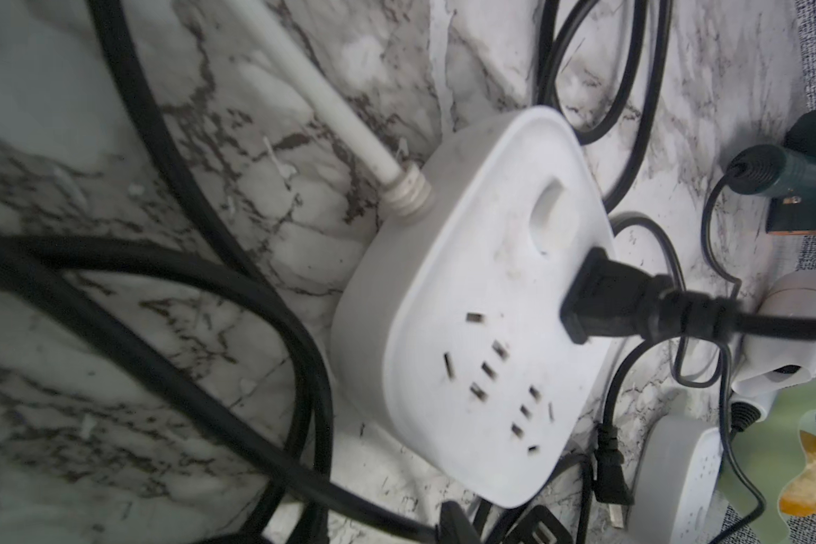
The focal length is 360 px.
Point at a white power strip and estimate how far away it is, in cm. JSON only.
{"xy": [456, 358], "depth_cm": 8.7}
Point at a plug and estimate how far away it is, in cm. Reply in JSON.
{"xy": [611, 490], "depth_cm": 20.0}
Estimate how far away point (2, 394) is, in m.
0.06
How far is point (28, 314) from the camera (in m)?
0.06
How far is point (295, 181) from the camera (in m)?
0.09
